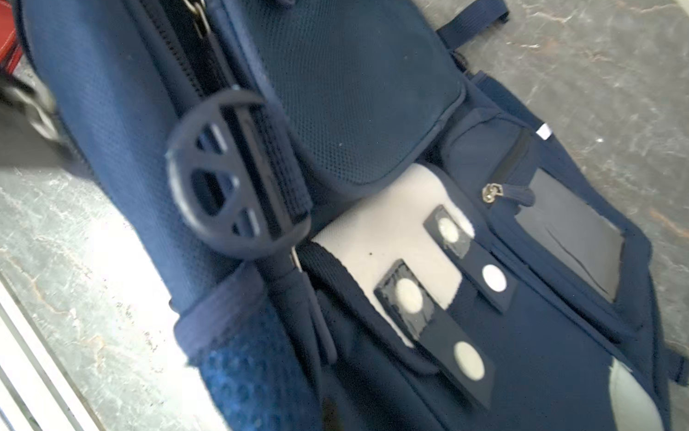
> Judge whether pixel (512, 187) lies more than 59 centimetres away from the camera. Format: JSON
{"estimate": false}
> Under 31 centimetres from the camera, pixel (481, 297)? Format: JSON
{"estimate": true}
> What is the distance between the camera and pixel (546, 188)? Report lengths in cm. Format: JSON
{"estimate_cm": 27.6}
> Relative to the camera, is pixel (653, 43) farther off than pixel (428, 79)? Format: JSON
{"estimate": true}
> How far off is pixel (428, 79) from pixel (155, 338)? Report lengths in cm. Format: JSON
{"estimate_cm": 30.9}
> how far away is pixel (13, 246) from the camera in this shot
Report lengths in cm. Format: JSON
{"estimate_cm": 26.5}
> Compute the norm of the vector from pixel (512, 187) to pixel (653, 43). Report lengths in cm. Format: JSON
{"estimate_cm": 26.6}
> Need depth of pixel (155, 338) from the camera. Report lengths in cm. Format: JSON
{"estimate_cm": 27.1}
